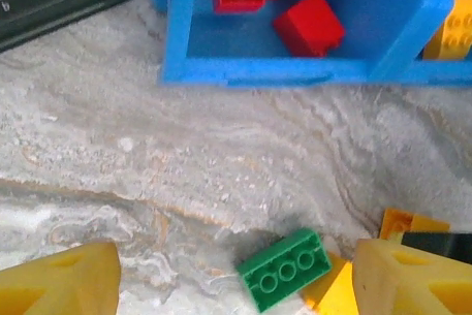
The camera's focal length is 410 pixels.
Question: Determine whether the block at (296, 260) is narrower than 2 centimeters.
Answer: No.

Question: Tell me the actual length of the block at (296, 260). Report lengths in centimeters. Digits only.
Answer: 6.3

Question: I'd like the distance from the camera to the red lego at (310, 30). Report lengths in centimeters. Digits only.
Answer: 29.4

